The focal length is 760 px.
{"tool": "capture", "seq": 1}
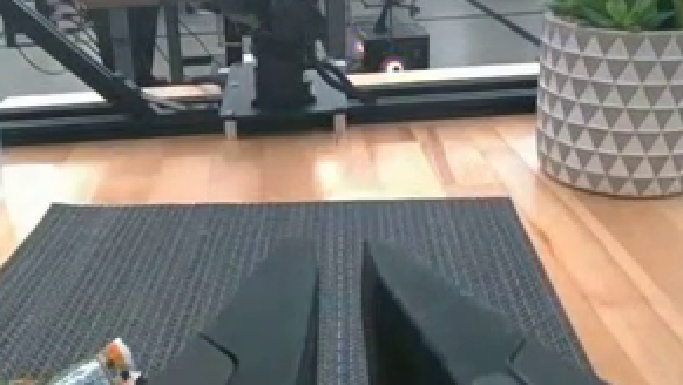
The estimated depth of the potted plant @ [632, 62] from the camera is 21.3 inches.
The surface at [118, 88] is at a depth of 28.9 inches.
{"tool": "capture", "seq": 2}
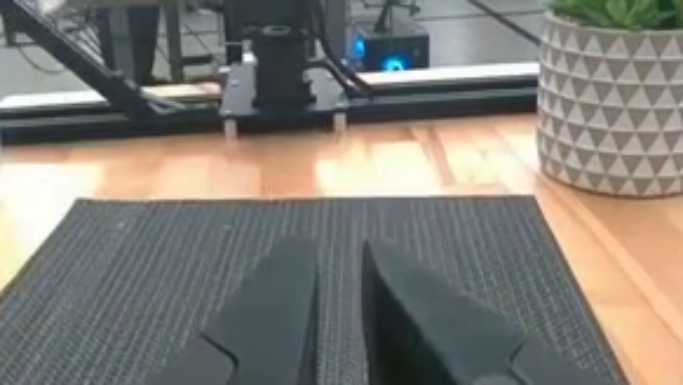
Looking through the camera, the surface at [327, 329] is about 17.1 inches away.
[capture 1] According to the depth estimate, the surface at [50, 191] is 24.9 inches from the camera.
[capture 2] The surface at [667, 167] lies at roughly 22.5 inches from the camera.
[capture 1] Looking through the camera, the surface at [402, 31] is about 116.4 inches away.
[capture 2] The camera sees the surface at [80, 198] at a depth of 24.3 inches.
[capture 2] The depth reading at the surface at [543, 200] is 23.2 inches.
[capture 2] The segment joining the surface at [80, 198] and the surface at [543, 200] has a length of 14.5 inches.
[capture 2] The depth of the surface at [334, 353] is 16.3 inches.
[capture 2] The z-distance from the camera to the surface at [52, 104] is 30.6 inches.
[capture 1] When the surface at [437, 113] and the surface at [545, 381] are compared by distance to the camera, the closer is the surface at [545, 381].
